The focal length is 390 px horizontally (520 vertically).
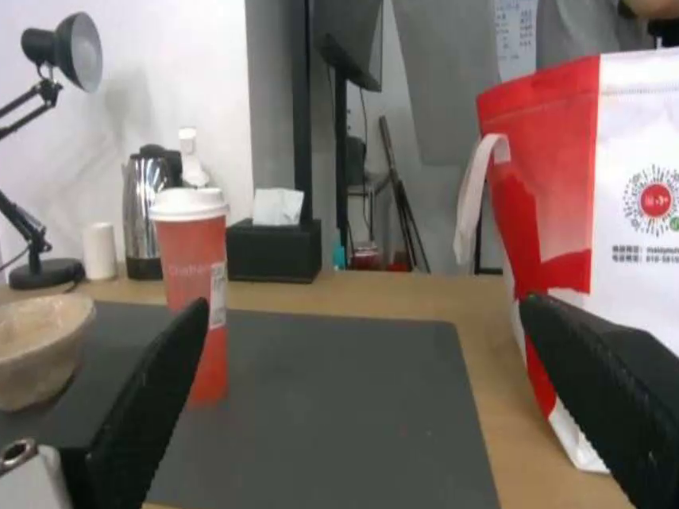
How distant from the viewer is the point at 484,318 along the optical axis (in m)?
0.713

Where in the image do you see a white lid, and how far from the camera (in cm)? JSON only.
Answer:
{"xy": [190, 205], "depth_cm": 41.5}

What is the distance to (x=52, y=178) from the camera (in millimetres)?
1122

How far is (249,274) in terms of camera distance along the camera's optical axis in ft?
2.957

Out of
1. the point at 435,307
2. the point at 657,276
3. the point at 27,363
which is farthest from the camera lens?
the point at 435,307

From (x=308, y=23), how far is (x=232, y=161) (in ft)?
1.121

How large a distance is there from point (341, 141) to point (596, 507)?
1379 mm

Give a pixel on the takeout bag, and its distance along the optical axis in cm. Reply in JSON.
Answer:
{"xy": [626, 217], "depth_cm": 34.0}

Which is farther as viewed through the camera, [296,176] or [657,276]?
[296,176]

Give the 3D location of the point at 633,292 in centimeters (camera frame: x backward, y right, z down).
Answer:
(-34.0, 25.8, 2.5)

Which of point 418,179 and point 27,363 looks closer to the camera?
point 27,363

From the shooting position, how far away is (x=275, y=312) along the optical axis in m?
0.732

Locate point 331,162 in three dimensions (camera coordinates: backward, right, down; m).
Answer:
(-1.510, -0.033, -0.268)

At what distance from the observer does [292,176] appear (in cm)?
123.5

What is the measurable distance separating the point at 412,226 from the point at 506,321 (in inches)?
112.84

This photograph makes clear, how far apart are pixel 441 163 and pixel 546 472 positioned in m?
1.866

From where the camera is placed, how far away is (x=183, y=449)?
39.3 centimetres

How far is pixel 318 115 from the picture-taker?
1338 mm

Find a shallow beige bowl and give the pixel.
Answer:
(17, 348)

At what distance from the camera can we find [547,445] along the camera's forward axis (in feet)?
1.304
